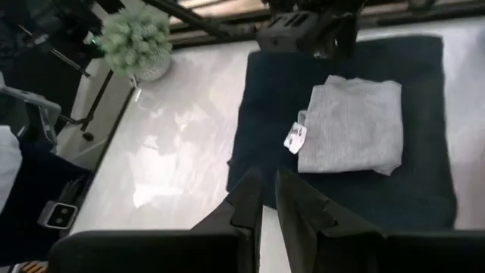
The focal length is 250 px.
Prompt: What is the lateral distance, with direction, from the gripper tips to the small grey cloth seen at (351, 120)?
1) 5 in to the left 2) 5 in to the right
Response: 2)

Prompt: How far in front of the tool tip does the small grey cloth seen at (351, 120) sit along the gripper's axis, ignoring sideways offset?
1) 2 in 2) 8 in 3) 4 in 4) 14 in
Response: 2)

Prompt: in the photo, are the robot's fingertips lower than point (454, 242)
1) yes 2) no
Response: 2)

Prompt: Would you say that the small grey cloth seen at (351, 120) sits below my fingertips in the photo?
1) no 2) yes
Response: 1)

